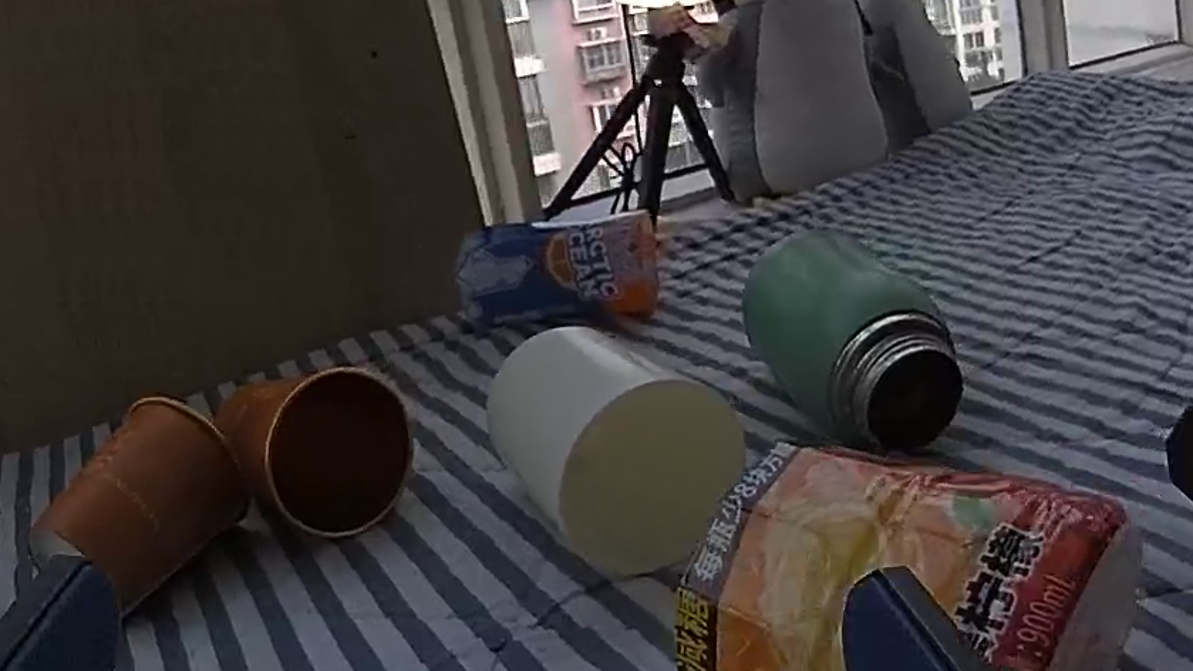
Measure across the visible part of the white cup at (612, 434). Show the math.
Real size ~ 6.8 cm
Endpoints: (556, 531), (655, 361)
Apparent size = sqrt((655 - 556)**2 + (531 - 361)**2) = 197 px
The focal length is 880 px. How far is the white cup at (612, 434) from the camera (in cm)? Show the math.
Distance = focal length * real size / apparent size = 880 * 6.8 / 197 = 30.4 cm
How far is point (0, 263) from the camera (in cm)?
53.2
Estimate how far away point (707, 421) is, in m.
0.300
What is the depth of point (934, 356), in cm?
31.0
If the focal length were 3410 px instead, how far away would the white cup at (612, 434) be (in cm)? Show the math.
Distance = focal length * real size / apparent size = 3410 * 6.8 / 197 = 117.7 cm
